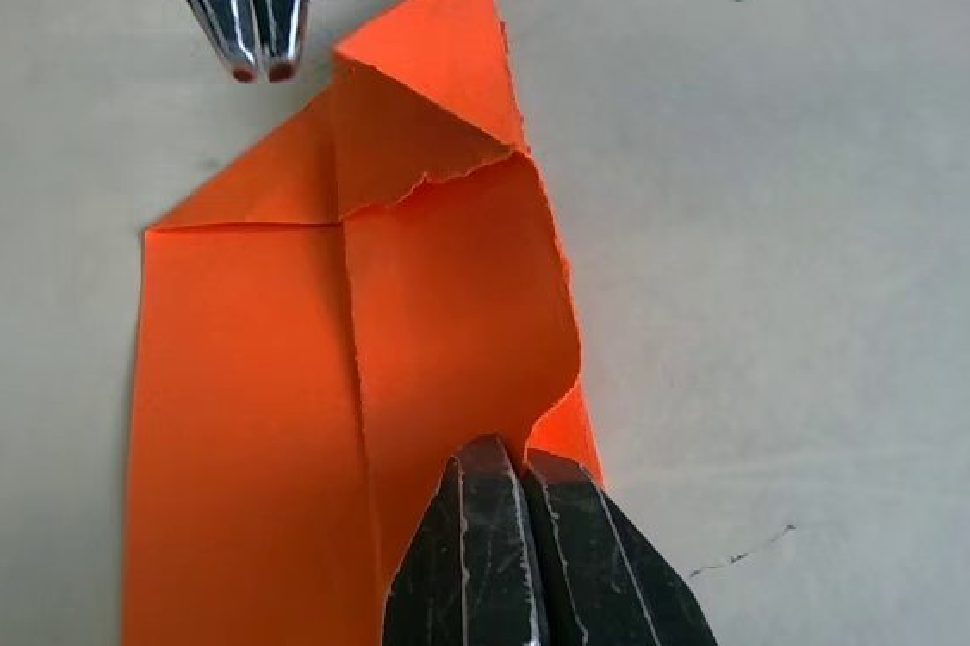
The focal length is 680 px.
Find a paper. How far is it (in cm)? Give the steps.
Pixel: (355, 310)
Endpoints: (138, 365), (571, 300)
Apparent size = √((571 − 138)² + (365 − 300)²) = 438 px
Physical size ≈ 7.3 cm
Distance = focal length × physical size ÷ apparent size = 680 × 7.3 ÷ 438 = 11.3 cm
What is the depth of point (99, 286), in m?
0.113
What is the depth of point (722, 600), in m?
0.102
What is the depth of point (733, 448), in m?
0.113
